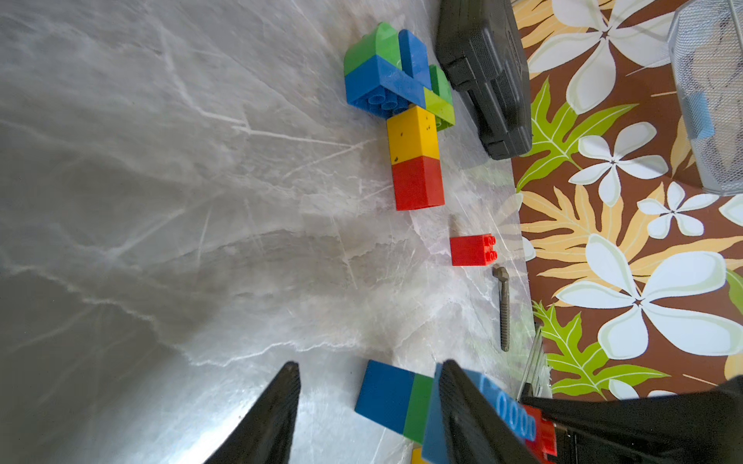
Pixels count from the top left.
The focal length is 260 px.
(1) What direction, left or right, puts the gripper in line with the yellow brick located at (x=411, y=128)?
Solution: Right.
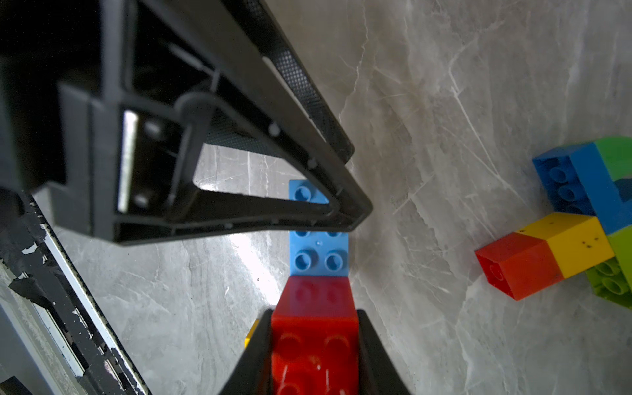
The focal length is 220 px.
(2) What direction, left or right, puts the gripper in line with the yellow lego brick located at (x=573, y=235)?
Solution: Right.
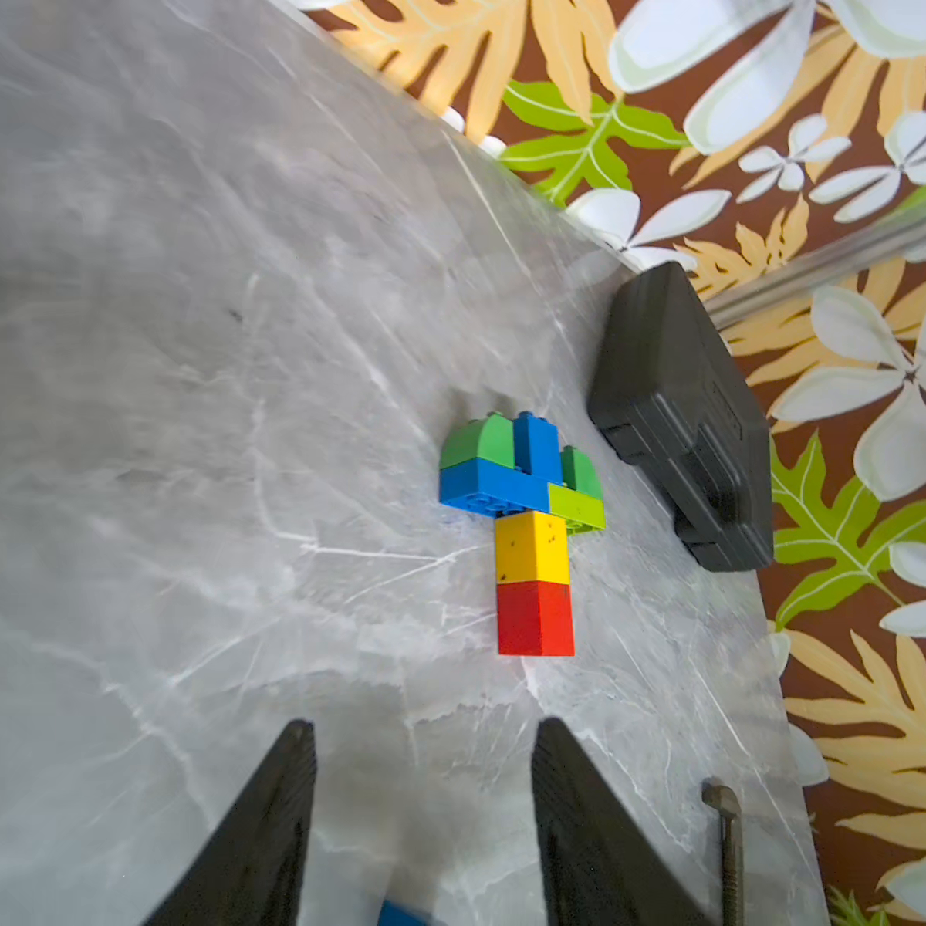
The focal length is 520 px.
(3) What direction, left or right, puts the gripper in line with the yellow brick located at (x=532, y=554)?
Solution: Right.
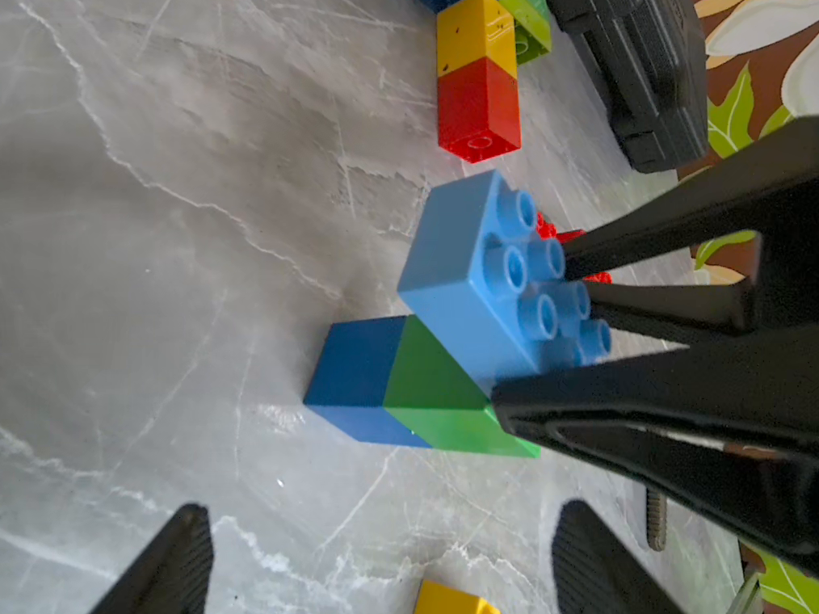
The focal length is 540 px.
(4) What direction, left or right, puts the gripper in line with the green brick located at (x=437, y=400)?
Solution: Right.
